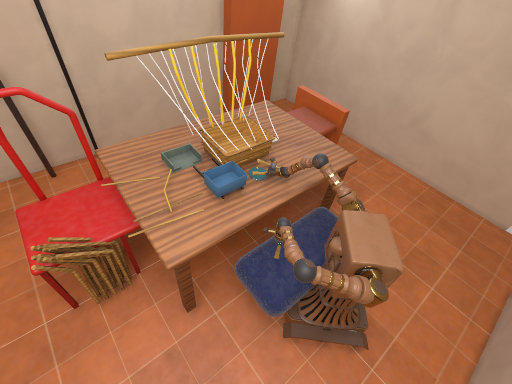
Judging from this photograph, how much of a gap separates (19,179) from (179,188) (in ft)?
6.511

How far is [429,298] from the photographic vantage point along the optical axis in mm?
2058

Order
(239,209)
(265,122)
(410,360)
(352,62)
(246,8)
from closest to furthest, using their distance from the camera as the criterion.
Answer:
(239,209) < (410,360) < (265,122) < (246,8) < (352,62)

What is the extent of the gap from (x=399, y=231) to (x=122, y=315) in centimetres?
245.5

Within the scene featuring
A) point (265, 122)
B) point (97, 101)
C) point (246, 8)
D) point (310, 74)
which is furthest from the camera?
point (310, 74)

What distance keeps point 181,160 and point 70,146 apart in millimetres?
1614

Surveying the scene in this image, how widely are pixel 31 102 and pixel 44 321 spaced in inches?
70.34

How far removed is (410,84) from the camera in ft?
9.215

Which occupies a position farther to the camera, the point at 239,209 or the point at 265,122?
the point at 265,122

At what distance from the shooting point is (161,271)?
6.524 ft

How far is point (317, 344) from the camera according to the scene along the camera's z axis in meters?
1.741

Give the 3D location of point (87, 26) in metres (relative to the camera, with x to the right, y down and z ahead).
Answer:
(-1.403, -1.378, 2.163)

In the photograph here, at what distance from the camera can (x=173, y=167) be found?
1.691m

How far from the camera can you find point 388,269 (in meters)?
1.129

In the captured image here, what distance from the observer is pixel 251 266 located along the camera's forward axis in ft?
5.434

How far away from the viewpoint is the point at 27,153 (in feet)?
7.997

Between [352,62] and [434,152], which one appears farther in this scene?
[352,62]

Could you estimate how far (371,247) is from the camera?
1173 millimetres

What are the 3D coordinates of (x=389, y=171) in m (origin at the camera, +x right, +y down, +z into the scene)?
(1.635, -0.251, 3.183)

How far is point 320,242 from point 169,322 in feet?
3.817

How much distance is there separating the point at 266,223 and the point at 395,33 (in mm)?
2408

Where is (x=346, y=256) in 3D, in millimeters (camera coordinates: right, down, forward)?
(413, 294, 1186)

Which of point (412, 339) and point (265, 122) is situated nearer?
point (412, 339)
